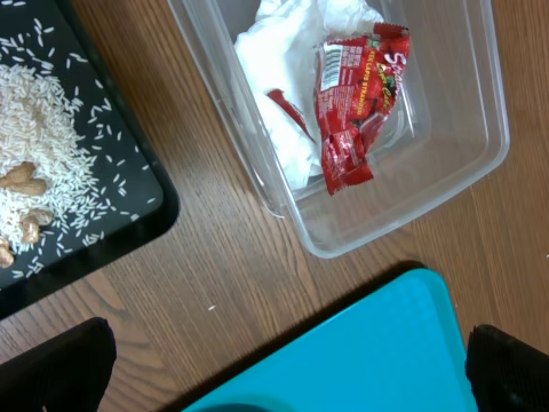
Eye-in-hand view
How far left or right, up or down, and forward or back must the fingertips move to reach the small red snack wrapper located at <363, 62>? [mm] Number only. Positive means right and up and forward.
51, 49, 216
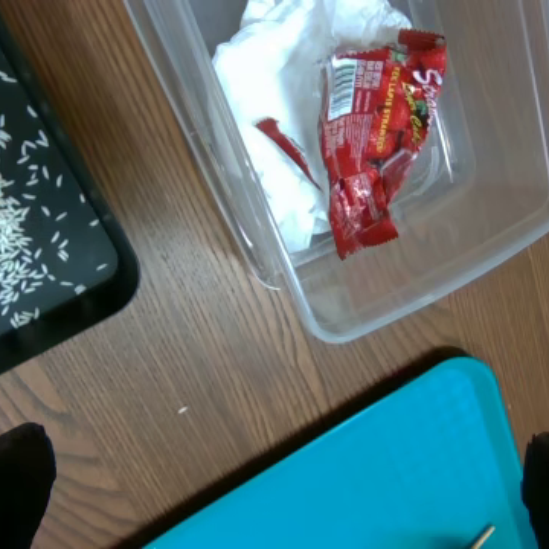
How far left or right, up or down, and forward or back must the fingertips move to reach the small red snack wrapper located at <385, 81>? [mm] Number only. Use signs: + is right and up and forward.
51, 49, 216
